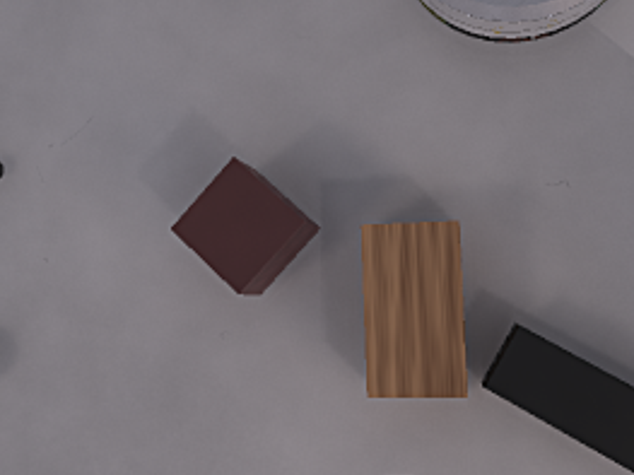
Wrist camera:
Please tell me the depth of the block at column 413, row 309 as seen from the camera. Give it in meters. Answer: 0.321 m.
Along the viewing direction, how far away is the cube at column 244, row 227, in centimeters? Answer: 32.6 cm.
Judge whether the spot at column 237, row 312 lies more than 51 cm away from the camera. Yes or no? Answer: No.
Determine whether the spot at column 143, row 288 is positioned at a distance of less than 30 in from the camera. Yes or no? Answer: Yes.
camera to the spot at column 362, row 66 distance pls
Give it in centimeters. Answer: 35.9 cm.
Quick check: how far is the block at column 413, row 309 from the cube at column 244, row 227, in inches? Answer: 2.6 in.
